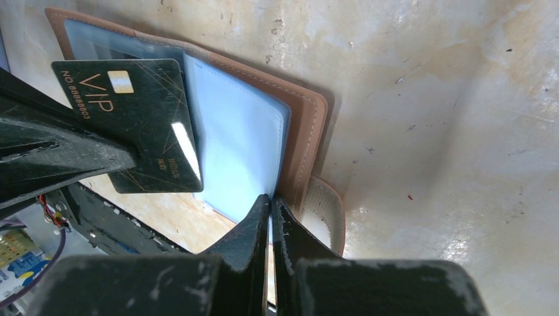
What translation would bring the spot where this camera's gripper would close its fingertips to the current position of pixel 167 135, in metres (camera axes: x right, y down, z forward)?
(-0.056, -0.034, 0.002)

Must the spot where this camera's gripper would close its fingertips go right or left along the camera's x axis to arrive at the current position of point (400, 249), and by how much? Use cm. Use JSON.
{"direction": "right", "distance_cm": 5.9}

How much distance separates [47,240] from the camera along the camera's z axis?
590 mm

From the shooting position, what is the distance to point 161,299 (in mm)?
30

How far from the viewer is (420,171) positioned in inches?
4.17

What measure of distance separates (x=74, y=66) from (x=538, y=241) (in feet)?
0.64

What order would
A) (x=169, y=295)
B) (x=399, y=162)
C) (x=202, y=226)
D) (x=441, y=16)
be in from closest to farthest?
1. (x=169, y=295)
2. (x=441, y=16)
3. (x=399, y=162)
4. (x=202, y=226)

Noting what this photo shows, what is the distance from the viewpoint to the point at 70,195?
348 mm

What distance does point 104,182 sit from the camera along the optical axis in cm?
28.0

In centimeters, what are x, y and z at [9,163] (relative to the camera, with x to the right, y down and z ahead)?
(-13.4, 0.2, 14.0)

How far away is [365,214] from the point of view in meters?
0.13

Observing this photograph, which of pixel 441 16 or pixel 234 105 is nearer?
pixel 441 16

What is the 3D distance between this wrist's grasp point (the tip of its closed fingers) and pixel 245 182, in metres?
0.02

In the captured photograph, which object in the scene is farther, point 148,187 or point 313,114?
point 148,187

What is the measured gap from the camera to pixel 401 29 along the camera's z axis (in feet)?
0.29

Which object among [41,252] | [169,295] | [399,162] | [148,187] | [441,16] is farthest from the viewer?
[41,252]

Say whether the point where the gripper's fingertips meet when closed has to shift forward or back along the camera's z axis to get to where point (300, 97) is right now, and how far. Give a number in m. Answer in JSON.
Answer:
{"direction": "back", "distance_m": 0.035}

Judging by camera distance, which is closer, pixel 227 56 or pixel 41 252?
pixel 227 56

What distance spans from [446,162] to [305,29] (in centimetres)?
6.9

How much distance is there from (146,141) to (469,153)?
14.8 centimetres

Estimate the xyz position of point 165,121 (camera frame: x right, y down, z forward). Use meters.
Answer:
(-0.058, -0.020, 0.145)

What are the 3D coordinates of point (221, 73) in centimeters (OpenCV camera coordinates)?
(-2.5, -3.7, 12.3)

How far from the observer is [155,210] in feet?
0.81

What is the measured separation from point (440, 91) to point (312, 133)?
48 millimetres

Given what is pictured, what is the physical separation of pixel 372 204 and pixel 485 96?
6.0 centimetres

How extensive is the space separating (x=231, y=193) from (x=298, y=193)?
0.152 feet

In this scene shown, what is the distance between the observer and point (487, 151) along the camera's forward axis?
91 mm
